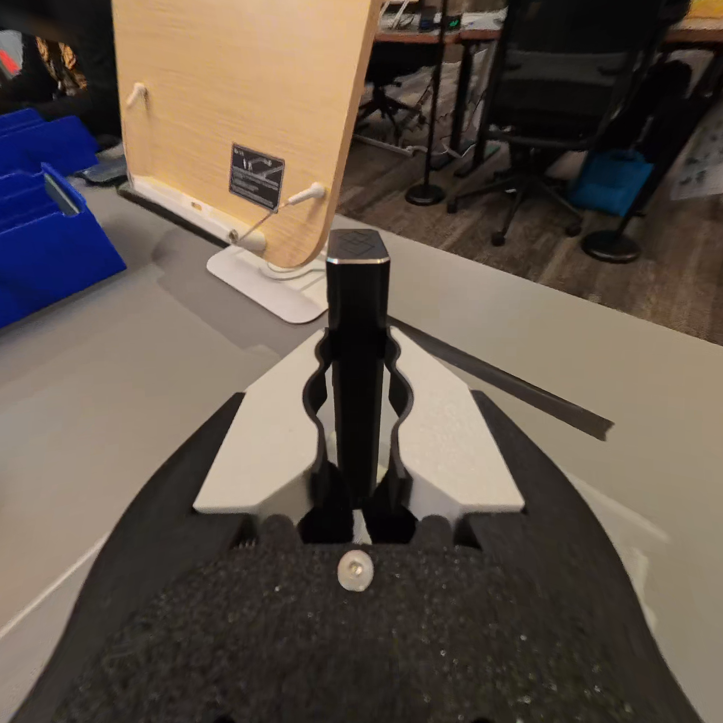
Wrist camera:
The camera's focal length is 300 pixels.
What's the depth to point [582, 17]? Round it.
40 inches

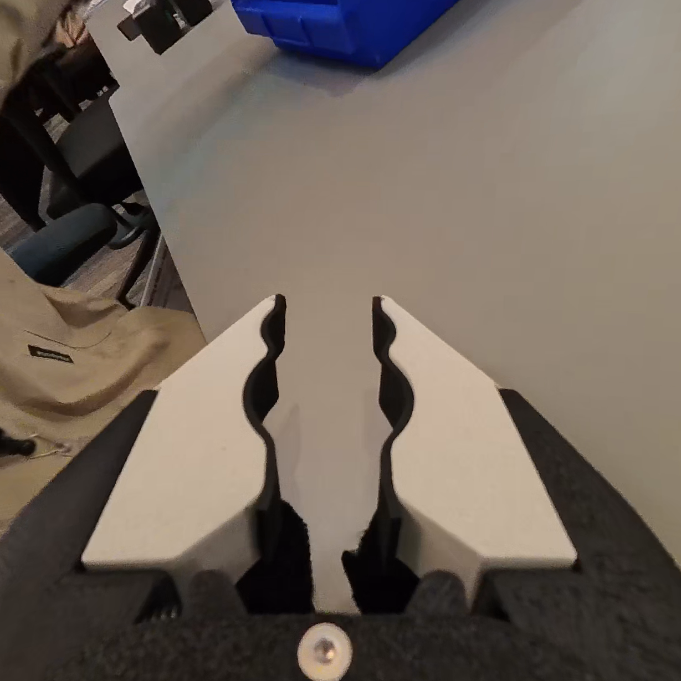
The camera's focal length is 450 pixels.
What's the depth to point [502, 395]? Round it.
4 inches

